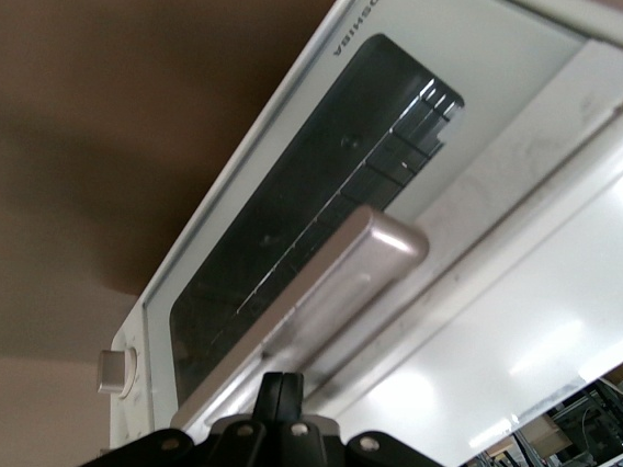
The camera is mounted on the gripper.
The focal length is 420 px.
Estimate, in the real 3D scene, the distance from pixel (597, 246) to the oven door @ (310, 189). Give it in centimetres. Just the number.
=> 15.9
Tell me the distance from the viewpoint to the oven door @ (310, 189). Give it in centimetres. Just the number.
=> 25.9
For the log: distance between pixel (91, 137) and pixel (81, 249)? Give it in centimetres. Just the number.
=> 9.7
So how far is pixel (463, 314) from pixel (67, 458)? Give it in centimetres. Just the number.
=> 58.7
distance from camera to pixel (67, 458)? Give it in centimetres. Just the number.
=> 52.5
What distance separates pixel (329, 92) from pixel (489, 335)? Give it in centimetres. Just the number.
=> 14.2
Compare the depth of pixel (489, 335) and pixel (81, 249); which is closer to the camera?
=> pixel (489, 335)
